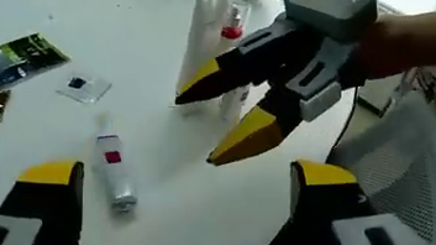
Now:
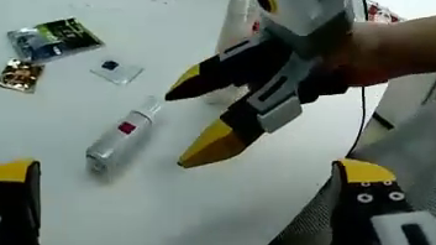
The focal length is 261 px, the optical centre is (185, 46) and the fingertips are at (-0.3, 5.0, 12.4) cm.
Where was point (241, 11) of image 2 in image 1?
[206, 20]
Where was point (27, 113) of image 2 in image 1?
out of view
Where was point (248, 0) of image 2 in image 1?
[215, 7]
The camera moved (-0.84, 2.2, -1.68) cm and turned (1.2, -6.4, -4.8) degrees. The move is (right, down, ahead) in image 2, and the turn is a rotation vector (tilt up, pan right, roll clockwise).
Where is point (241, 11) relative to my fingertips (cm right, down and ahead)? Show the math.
Same point in image 1: (206, 20)
Lens distortion: small
Without the rotation = (206, 20) rotated by (-1.2, 6.4, 4.8) degrees = (238, 28)
Disparity in y = 28 − 11 = 17 px
Pixels from centre = 28 − 46 = -18 px
Depth = (focal length × move down − pixels from centre × move ahead) / disparity = (261 × 2.2 − (-18) × (-1.68)) / 17 = (574.2 − 30.24) / 17 = 543.96 / 17 = 32.0 cm
Right of the camera = (x − centre x) × depth / focal length = (241 − 185) × 32.0 / 261 = 6.9 cm
Down from the camera = (y − centre y) × depth / focal length = (11 − 46) × 32.0 / 261 = -4.3 cm
From the fingertips = (right, down, depth) − fingertips = (6.9, -4.3, 32.0) − (-0.3, 5.0, 12.4) = (7.2, -9.3, 19.6) cm
Between the fingers? no
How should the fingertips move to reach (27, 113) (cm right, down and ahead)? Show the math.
Same point in image 1: out of view, so can't triangulate
Depth ≈ 27.2 cm
Right of the camera ≈ -19.4 cm
Down from the camera ≈ 8.2 cm
From the fingertips = (right, down, depth) − fingertips = (-19.4, 8.2, 27.2) − (-0.3, 5.0, 12.4) = (-19.1, 3.2, 14.8) cm
Between the fingers? no
